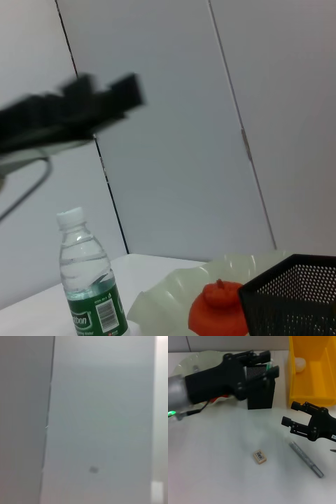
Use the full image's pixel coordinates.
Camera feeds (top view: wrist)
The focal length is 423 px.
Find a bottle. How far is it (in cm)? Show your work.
Pixel: (87, 287)
Endpoints: (61, 282), (111, 268)
Span in the image = sqrt((111 - 61)**2 + (282 - 268)**2) = 52 px
True span ~ 5.9 cm
Distance from the camera = focal length * true span / span in the image = 423 * 5.9 / 52 = 48.0 cm
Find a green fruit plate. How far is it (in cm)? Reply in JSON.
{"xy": [171, 297], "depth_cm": 52.8}
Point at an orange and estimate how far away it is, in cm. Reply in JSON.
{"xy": [217, 304], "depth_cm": 42.1}
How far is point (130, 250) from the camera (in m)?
0.960
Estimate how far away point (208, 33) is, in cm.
61.7
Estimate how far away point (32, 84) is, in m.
0.904
